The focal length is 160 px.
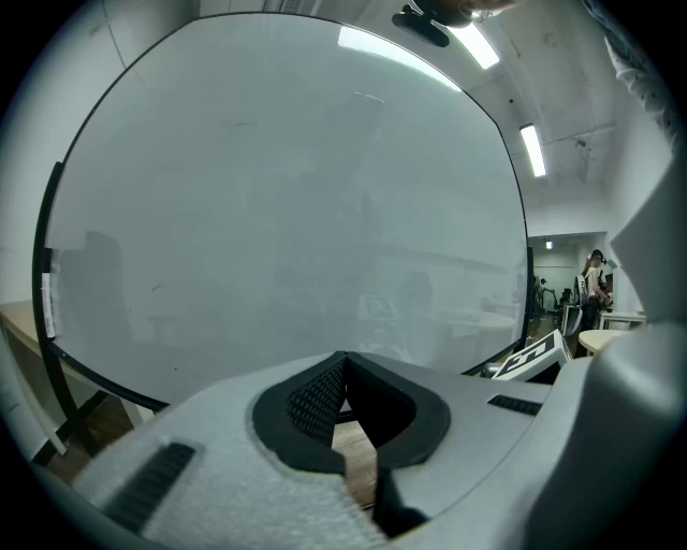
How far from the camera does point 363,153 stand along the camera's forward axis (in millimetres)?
180

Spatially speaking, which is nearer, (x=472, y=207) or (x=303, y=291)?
(x=303, y=291)

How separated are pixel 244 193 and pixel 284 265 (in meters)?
0.087

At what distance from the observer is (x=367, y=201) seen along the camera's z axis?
0.186 m

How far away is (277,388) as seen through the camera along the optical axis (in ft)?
0.198

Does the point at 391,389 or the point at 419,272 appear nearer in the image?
the point at 391,389

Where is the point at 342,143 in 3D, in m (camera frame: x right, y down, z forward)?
(-0.001, -0.159, 0.171)

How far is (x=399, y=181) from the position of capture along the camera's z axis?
7.86 inches

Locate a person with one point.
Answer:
[593,281]

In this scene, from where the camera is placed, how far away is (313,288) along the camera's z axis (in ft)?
0.557

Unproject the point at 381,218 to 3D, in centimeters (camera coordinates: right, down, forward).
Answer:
(4.7, -6.6, 19.3)

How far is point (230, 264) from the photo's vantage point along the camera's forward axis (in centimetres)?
14.1

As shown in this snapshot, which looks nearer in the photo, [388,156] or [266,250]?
[266,250]

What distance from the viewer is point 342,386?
9.5cm

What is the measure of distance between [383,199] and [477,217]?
0.745ft

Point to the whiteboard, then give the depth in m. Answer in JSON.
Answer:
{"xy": [279, 193], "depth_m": 0.153}

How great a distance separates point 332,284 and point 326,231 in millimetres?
57

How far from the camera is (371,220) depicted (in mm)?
188

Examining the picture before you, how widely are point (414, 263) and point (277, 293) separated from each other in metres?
0.178
